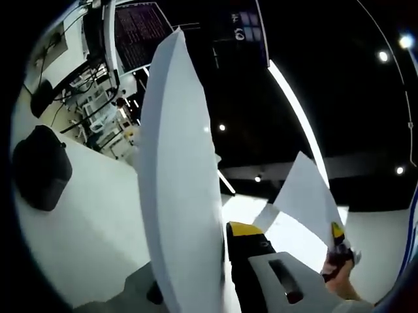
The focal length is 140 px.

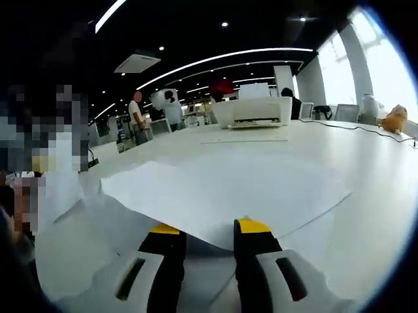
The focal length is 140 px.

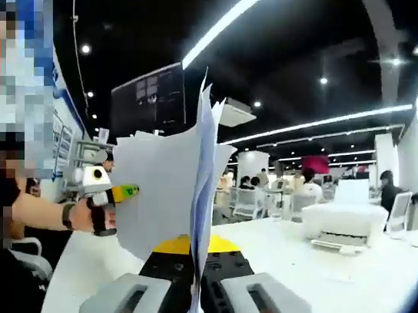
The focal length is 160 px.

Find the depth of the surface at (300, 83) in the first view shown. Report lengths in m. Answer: 1.61 metres.
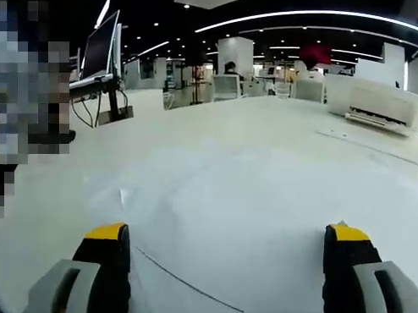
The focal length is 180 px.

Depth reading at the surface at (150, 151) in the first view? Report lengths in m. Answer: 0.04 metres.
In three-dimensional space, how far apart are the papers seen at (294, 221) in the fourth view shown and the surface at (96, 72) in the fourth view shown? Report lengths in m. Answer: 0.72 metres.
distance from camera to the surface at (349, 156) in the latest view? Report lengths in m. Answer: 0.21 metres.
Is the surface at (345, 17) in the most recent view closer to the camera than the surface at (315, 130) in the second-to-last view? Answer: Yes.
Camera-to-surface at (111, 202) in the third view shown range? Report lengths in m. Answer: 0.24 metres.
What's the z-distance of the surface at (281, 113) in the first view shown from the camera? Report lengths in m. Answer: 2.18 metres.
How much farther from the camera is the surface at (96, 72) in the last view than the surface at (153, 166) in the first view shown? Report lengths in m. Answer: 0.47 metres.
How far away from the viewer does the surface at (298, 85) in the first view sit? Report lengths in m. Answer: 1.65 metres.
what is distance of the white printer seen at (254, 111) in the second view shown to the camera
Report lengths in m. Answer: 0.65 metres.
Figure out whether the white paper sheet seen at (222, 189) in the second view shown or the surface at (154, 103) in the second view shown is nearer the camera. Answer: The white paper sheet seen at (222, 189) in the second view shown.
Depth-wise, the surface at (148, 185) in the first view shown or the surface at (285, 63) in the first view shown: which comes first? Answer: The surface at (148, 185) in the first view shown.
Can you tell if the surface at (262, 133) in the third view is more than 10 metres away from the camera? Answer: No.
